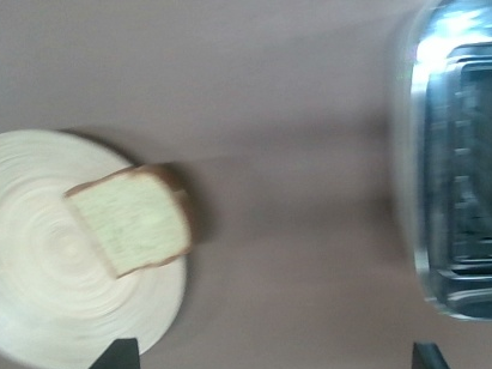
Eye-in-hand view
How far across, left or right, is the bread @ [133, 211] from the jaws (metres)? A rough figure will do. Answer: left: 0.18
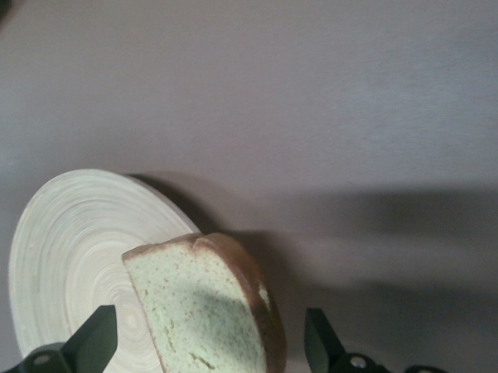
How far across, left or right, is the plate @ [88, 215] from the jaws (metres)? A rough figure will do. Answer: left: 0.13
